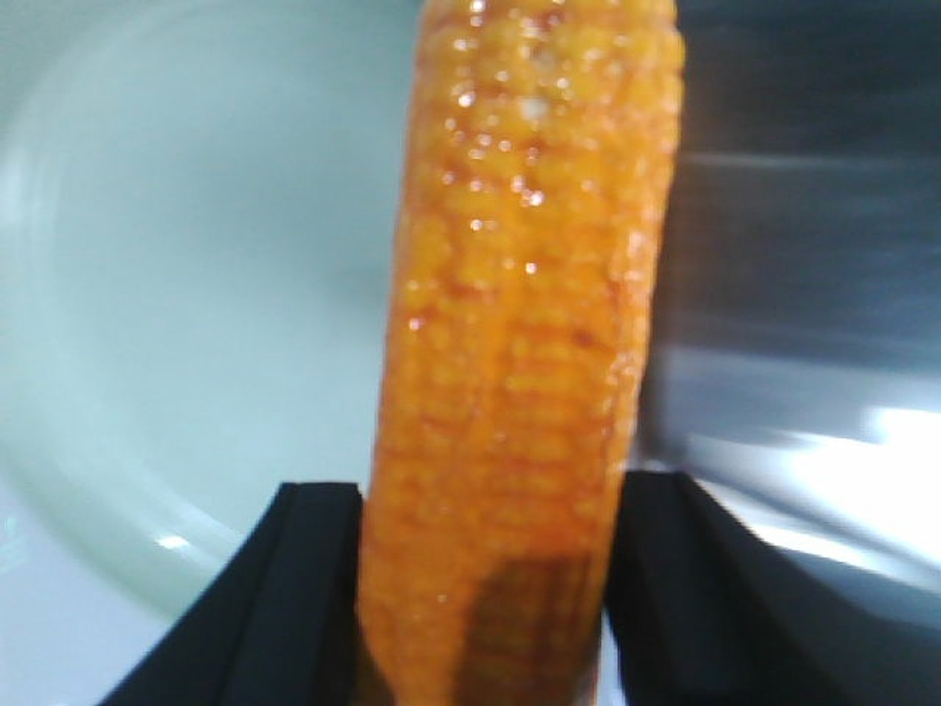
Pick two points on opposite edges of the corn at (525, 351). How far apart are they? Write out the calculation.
Actual size ≈ 3.4 cm
Edge pixels: (386, 335), (643, 366)
Apparent size = √((643 - 386)² + (366 - 335)²) = 259 px
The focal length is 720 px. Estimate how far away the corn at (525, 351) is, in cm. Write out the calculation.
Depth = focal length · actual size / apparent size = 720 · 3.4 / 259 = 9.5 cm
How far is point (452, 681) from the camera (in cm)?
9.3
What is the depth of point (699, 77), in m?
0.14
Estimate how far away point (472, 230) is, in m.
0.09
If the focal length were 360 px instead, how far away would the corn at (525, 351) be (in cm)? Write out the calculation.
Depth = focal length · actual size / apparent size = 360 · 3.4 / 259 = 4.7 cm
